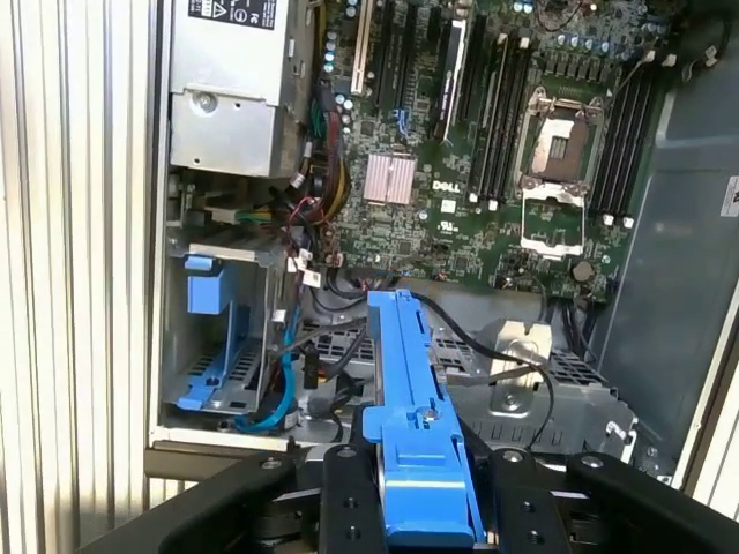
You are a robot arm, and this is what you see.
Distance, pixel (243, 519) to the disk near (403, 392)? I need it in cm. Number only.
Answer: 5.9
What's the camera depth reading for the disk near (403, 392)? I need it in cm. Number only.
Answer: 14.0
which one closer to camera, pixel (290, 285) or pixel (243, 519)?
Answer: pixel (243, 519)
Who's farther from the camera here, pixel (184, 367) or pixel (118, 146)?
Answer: pixel (118, 146)
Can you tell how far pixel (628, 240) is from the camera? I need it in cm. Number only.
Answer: 46.5
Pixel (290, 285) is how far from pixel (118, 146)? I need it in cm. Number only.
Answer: 23.8
